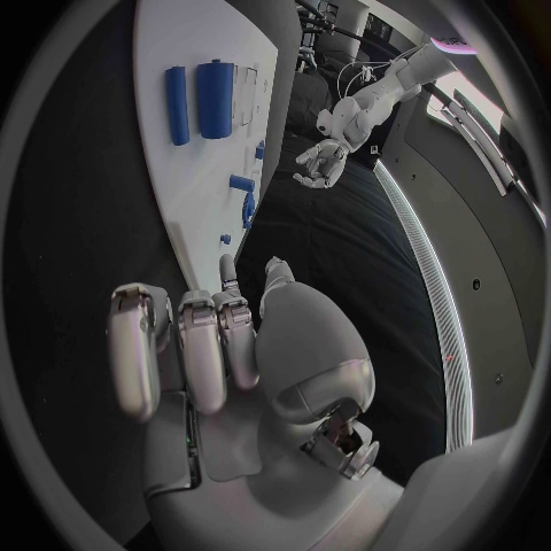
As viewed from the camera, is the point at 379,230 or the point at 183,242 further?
the point at 379,230

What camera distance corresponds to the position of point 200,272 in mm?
182

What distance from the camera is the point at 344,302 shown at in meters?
0.947

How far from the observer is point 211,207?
0.178 m

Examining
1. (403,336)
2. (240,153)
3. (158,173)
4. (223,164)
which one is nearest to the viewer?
(158,173)

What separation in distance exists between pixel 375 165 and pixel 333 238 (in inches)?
99.30

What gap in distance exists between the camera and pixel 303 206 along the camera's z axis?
1322 mm

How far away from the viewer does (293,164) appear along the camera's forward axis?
1.676 metres

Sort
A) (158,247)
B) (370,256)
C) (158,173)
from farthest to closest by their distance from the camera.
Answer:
(370,256) > (158,247) > (158,173)

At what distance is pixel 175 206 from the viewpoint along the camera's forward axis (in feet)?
0.395

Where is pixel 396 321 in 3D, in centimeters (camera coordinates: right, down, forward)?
(96.1, 29.0, 93.8)

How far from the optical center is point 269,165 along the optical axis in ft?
1.918

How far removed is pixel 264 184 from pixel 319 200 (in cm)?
102.1

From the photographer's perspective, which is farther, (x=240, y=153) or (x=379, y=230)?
(x=379, y=230)

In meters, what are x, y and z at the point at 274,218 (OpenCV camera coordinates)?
(0.027, -0.353, 1.181)

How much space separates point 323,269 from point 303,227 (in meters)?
0.324

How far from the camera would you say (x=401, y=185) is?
5.812 ft

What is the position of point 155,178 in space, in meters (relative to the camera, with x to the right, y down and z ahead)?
(-0.088, -0.058, 0.089)

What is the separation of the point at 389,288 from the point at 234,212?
1325 millimetres

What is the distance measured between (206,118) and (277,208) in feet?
3.891

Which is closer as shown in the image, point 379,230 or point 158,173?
point 158,173

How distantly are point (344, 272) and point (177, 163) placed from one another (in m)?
1.133

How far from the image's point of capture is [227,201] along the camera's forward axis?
0.229m
